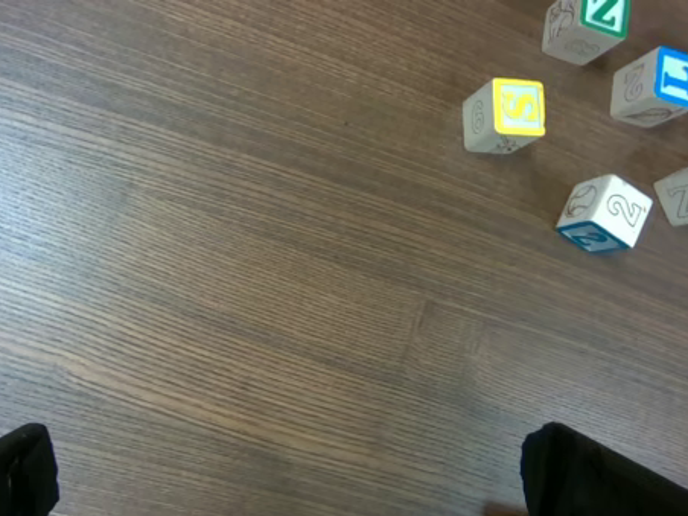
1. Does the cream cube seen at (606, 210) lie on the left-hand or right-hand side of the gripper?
It's right for the cream cube seen at (606, 210).
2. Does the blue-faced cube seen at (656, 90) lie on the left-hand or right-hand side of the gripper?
It's right for the blue-faced cube seen at (656, 90).
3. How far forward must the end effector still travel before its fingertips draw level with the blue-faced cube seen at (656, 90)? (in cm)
That'd be 21.9 centimetres.
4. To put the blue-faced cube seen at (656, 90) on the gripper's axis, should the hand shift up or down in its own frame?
It's up.
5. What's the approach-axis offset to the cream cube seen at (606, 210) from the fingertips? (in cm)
17.9 centimetres.
